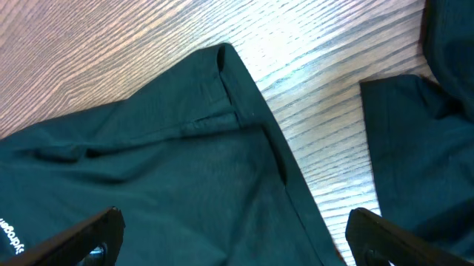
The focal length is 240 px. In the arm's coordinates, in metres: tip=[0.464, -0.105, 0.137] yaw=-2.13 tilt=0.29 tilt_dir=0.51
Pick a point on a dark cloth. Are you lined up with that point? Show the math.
Dark cloth: pixel (418, 111)
Spot straight below the gripper: (274, 128)
Offset right in the image: about 0.113 m
Offset up in the image: about 0.023 m
Image right, in the arm's axes = (cos(yaw), sin(yaw)) = (cos(-2.13), sin(-2.13)) = (-0.531, -0.848)
Image up, in the arm's axes = (-sin(yaw), cos(yaw)) = (0.848, -0.531)
Move = offset right * image right + offset up * image up = 0.113 * (-0.531, -0.848) + 0.023 * (0.848, -0.531) = (-0.040, -0.108) m
New position = tip + move = (0.464, -0.105) + (-0.040, -0.108) = (0.424, -0.213) m
Distance to move = sqrt((-0.040)^2 + (-0.108)^2) = 0.115 m
Lined up (within 0.02 m)? 0.115 >= 0.02, so no
